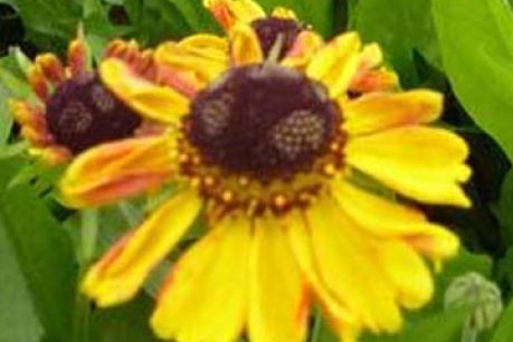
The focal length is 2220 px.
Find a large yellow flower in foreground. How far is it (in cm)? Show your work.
Pixel: (274, 201)
Edge pixels: (68, 201), (459, 187)
Span in the image = √((459 − 68)² + (201 − 187)²) = 391 px
Actual span ≈ 5.3 cm
Distance from the camera = focal length × actual span ÷ span in the image = 2220 × 5.3 ÷ 391 = 30.1 cm
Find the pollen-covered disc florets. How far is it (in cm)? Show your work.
Pixel: (260, 141)
Edge pixels: (179, 165), (340, 116)
Span in the image = √((340 − 179)² + (165 − 116)²) = 168 px
Actual span ≈ 2.3 cm
Distance from the camera = focal length × actual span ÷ span in the image = 2220 × 2.3 ÷ 168 = 30.4 cm
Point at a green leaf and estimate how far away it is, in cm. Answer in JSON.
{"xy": [487, 50], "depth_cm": 40.7}
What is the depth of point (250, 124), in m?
0.304
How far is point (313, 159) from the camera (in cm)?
30.2
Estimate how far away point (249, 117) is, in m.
0.305
